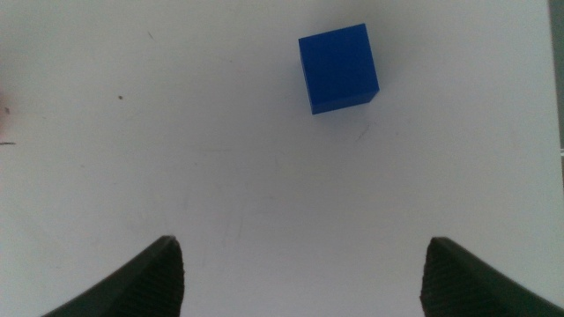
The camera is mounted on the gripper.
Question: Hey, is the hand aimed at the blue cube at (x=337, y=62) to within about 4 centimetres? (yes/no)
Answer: No

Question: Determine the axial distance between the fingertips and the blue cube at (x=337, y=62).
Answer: For the fingertips to be even with the blue cube at (x=337, y=62), the arm must advance 19.0 centimetres.

